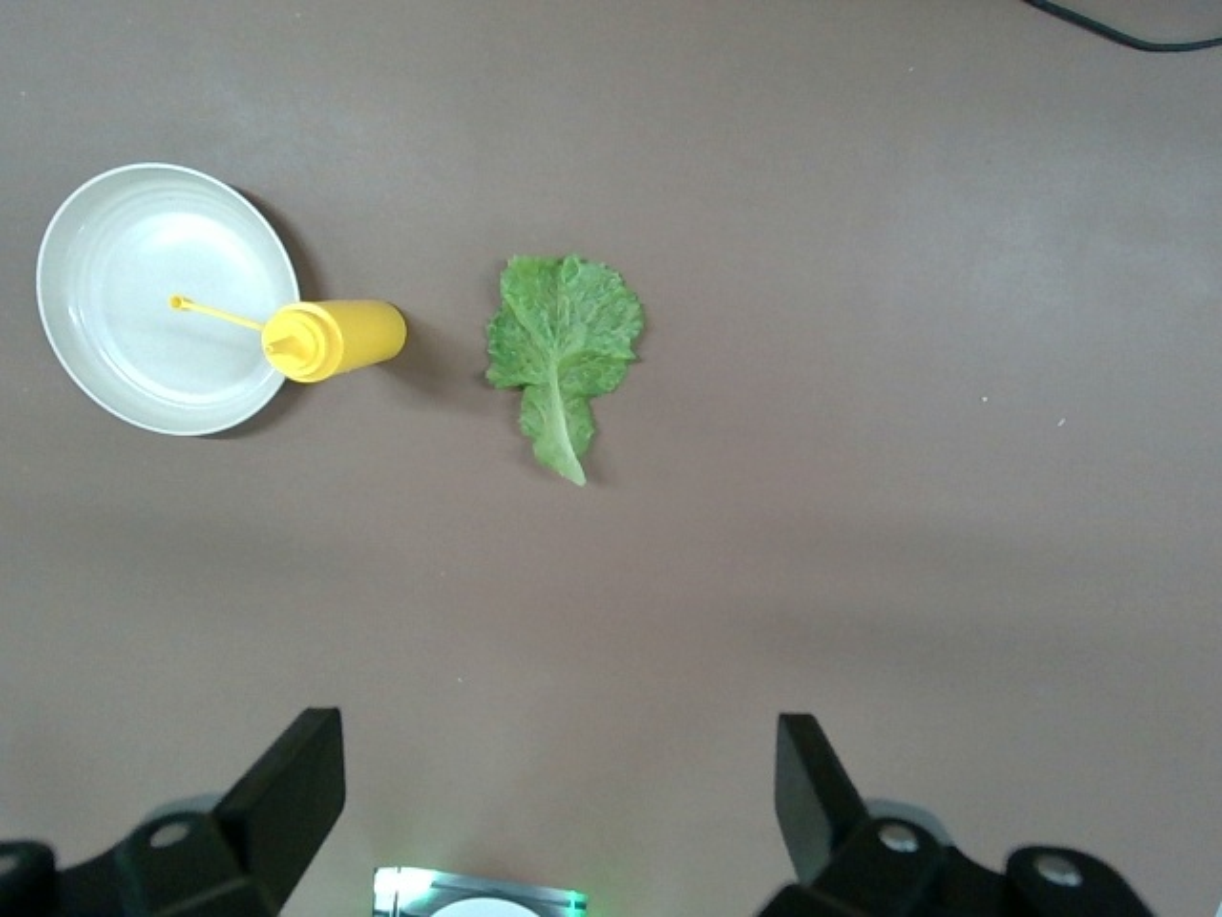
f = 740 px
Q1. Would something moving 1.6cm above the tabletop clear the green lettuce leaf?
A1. No

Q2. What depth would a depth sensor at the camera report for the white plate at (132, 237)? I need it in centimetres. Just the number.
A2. 55.9

